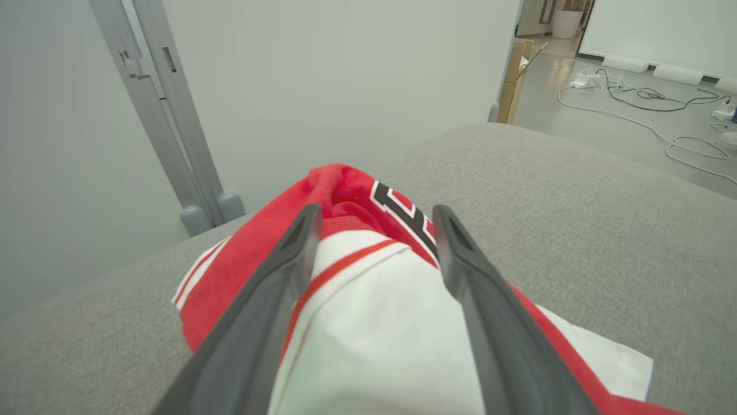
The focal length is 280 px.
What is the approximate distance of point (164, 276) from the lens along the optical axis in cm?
23.6

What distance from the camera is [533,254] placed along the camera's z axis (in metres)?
0.253

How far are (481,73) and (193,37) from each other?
81.2cm

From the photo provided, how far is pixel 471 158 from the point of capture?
1.406ft

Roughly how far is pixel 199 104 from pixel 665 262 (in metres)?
0.633

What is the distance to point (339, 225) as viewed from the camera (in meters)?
0.125

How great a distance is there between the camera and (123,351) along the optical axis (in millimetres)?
176

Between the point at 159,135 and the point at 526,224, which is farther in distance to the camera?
the point at 159,135

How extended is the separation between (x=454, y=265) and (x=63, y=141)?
54.3 cm

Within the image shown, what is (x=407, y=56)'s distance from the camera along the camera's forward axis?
0.681 m

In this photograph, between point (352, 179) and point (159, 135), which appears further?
point (159, 135)

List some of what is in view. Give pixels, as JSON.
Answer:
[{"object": "white sleeve", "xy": [373, 323]}]

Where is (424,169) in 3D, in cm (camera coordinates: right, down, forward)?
(8.1, -4.0, 40.0)

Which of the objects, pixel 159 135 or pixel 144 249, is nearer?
pixel 159 135

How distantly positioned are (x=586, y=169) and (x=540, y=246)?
234 millimetres

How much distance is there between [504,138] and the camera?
50.5 centimetres

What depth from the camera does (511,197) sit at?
1.094 feet

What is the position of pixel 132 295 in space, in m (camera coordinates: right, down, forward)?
(-0.191, 0.080, 0.219)
